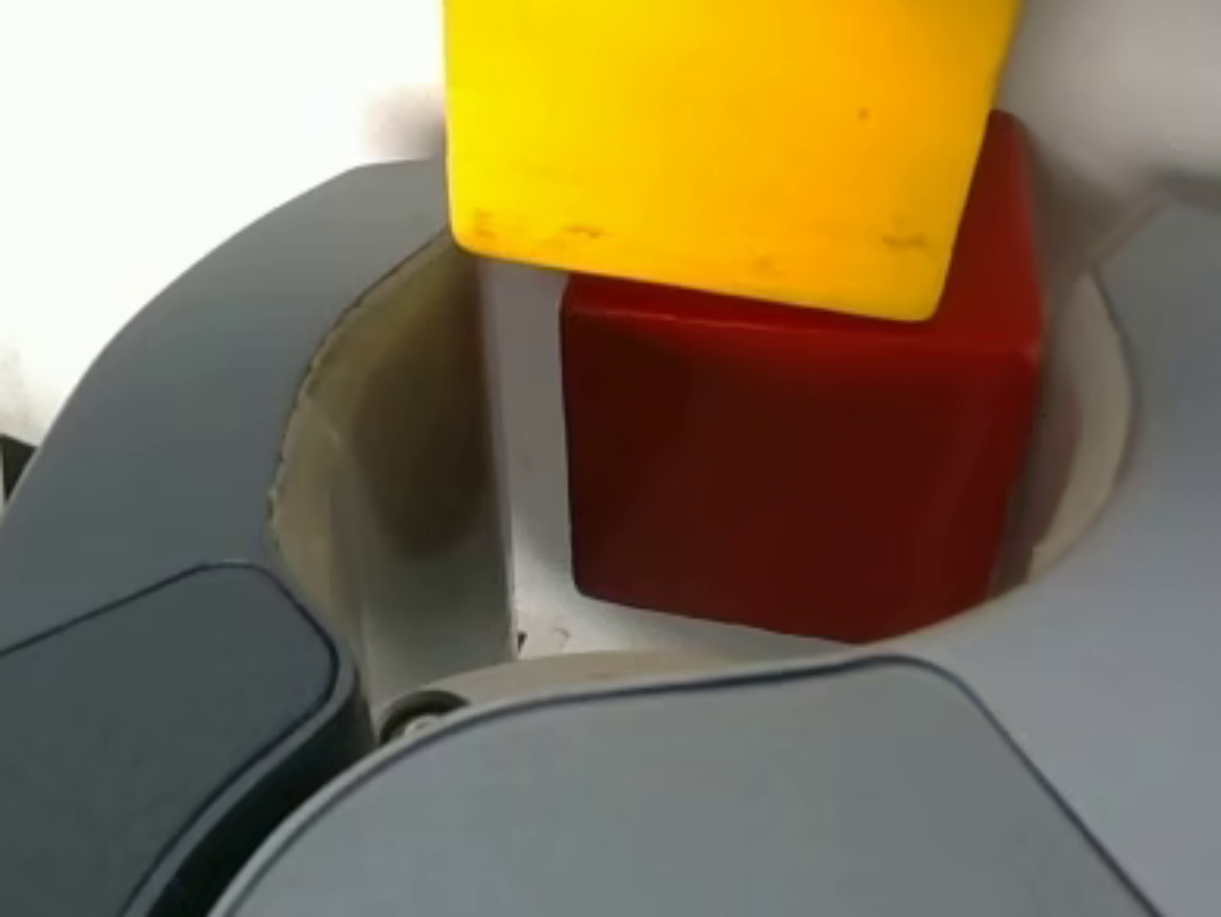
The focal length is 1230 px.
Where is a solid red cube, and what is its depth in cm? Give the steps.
Pixel: (783, 469)
Opposite edges: (567, 396), (1037, 371)
Apparent span = √((1037 - 567)² + (396 - 371)²) = 471 px
Physical span ≈ 3.9 cm
Distance from the camera = focal length · physical span / apparent span = 1230 · 3.9 / 471 = 10.2 cm
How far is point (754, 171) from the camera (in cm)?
9.1
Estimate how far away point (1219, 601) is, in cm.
6.3
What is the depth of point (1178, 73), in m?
0.12
